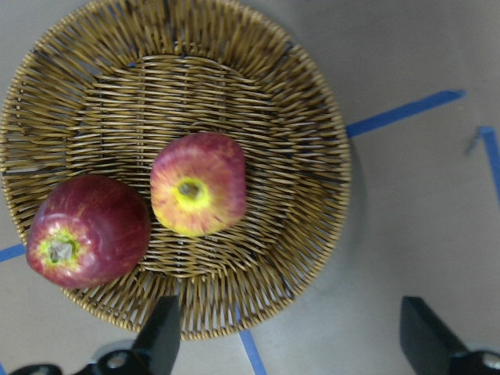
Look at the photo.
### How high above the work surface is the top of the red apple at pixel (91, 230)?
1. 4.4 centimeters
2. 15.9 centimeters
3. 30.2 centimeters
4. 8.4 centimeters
4.

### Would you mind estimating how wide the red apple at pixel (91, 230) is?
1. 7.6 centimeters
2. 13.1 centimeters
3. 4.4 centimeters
1.

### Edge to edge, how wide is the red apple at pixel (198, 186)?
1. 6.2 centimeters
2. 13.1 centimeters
1.

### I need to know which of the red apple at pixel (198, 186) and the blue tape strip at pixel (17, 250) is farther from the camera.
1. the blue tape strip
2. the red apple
1.

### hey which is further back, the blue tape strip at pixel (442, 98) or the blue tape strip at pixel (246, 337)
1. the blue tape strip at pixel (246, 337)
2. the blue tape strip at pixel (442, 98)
1.

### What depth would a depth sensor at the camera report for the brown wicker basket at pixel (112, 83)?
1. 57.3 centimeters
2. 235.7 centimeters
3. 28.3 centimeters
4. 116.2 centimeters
3.

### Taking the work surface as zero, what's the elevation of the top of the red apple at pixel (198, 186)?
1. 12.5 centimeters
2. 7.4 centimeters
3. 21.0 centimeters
2.

